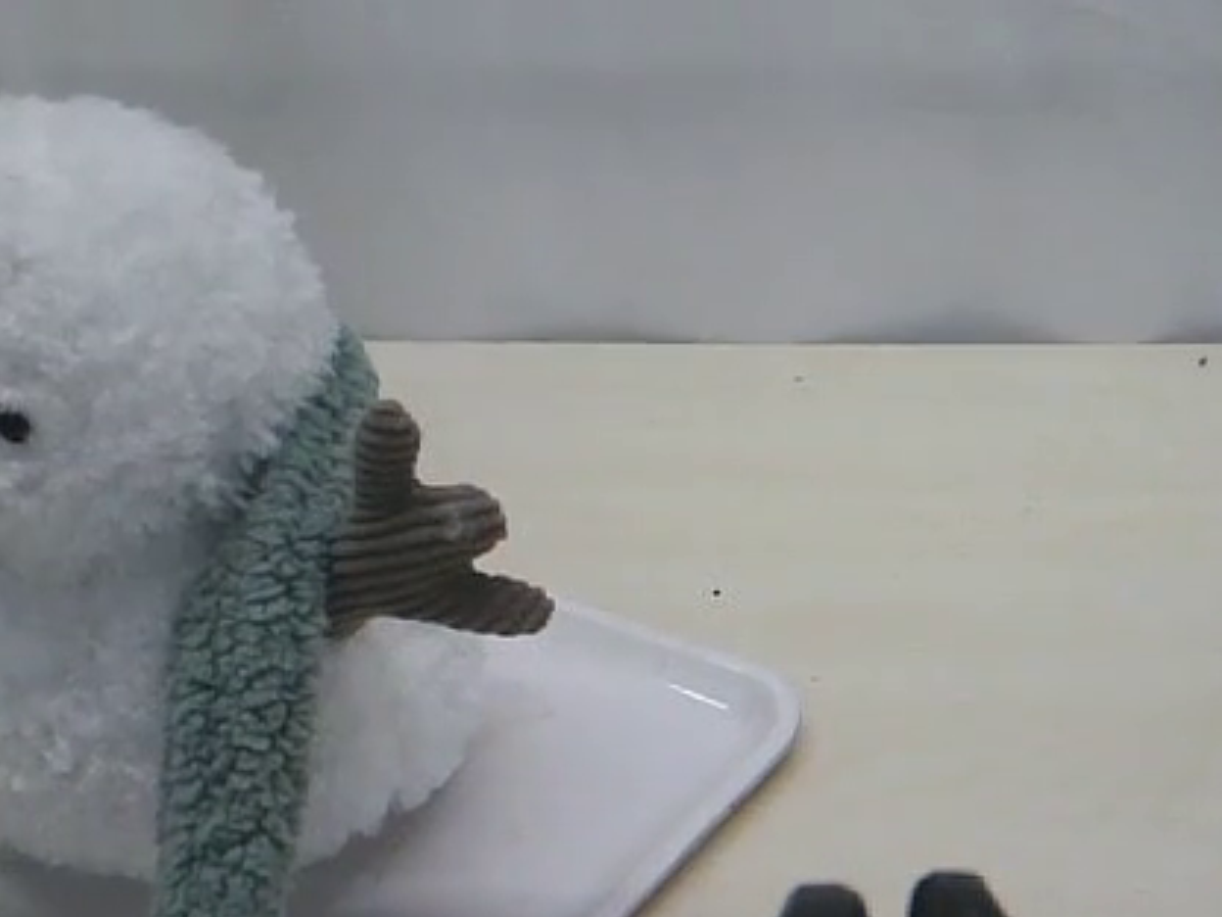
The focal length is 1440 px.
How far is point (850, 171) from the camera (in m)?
0.656
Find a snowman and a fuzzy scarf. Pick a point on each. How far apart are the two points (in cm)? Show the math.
Snowman: at (139, 395), depth ≈ 29.4 cm
Fuzzy scarf: at (251, 624), depth ≈ 30.4 cm
Offset across the image ≈ 4.9 cm
Depth offset = 30.4 - 29.4 = 1.0 cm
Straight-line distance = √(offset across the image² + depth offset²) = √(4.9² + 1.0²) = 5.0 cm
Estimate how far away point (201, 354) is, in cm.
30.1
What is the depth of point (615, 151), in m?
0.651
